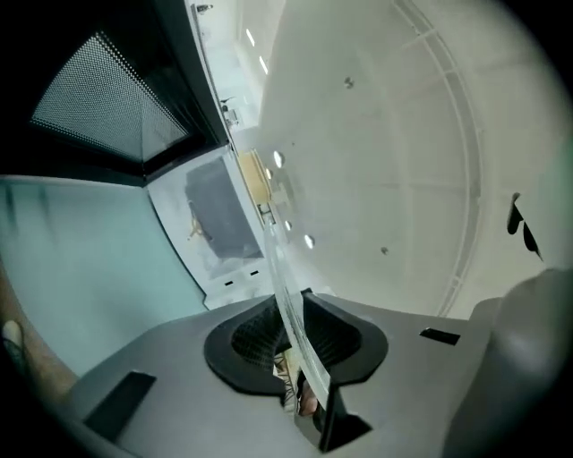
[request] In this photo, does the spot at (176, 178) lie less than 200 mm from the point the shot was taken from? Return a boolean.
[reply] false
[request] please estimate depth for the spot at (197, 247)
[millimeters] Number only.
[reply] 322
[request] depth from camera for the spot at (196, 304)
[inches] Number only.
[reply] 11.5
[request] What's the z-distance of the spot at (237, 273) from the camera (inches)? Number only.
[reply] 13.9
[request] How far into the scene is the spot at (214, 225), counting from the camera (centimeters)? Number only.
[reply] 32.2
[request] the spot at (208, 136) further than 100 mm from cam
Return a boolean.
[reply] true
